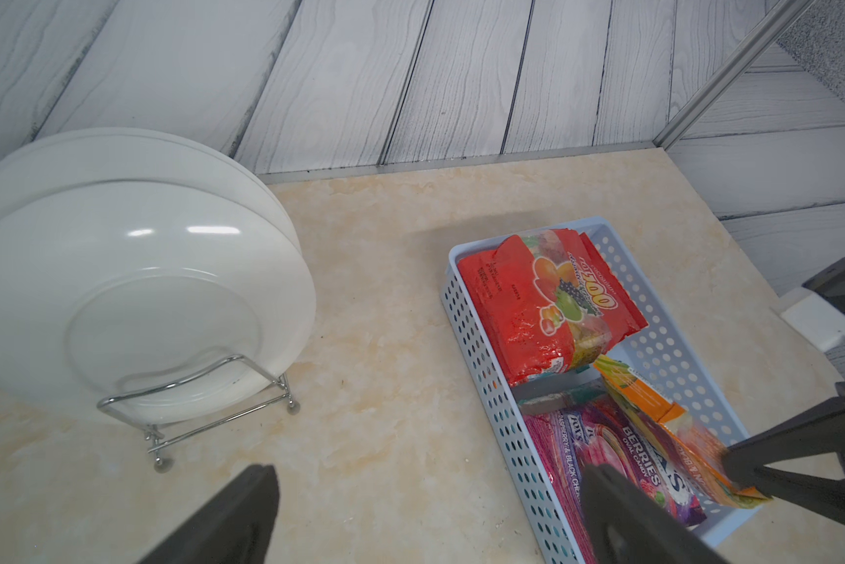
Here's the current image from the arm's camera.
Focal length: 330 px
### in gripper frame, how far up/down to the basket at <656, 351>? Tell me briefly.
Go 171 mm down.

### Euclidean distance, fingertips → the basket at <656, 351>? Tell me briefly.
Roughly 443 mm.

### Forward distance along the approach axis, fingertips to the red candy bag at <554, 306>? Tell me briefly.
Something like 221 mm.

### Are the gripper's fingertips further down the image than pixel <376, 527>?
No.

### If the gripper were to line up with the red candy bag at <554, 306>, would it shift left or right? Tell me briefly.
My answer: right.

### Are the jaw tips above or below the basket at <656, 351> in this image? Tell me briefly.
The jaw tips appear below the basket at <656, 351> in the image.

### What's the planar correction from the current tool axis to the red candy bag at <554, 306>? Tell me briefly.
Shift 133 mm to the right and 77 mm down.

